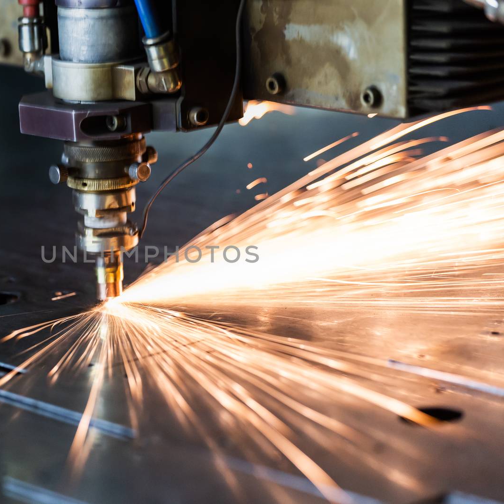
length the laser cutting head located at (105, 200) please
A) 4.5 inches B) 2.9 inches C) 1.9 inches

A

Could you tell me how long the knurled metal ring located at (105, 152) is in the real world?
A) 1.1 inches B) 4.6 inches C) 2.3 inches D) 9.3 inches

C

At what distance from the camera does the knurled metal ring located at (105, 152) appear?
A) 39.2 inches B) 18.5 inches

A

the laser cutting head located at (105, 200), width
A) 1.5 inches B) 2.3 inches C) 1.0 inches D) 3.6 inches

B

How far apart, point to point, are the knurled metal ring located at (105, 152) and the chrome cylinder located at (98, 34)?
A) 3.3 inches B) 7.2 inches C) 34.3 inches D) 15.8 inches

A

